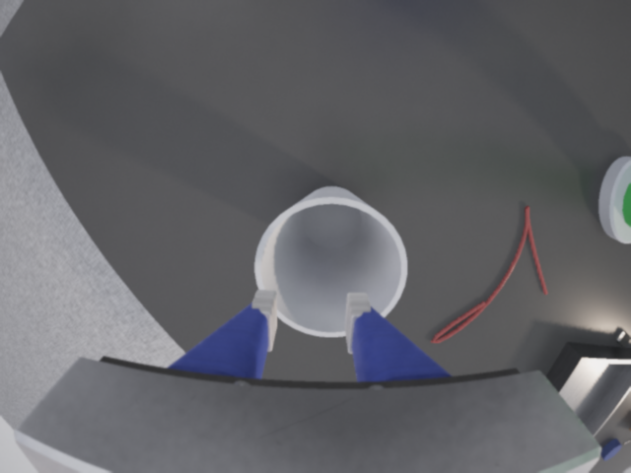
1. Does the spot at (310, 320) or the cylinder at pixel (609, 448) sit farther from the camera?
Farther: the cylinder at pixel (609, 448)
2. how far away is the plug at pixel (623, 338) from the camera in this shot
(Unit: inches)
Somewhere near 10.8 inches.
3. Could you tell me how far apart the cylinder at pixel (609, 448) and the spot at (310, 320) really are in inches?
28.6 inches or so.
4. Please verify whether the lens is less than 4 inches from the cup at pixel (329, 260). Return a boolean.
false
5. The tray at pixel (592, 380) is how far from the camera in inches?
It's about 11.8 inches away.
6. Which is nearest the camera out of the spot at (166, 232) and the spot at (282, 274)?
That would be the spot at (282, 274).
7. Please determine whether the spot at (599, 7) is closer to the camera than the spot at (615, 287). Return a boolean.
true
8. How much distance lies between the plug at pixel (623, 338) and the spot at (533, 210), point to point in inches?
Roughly 10.6 inches in a straight line.
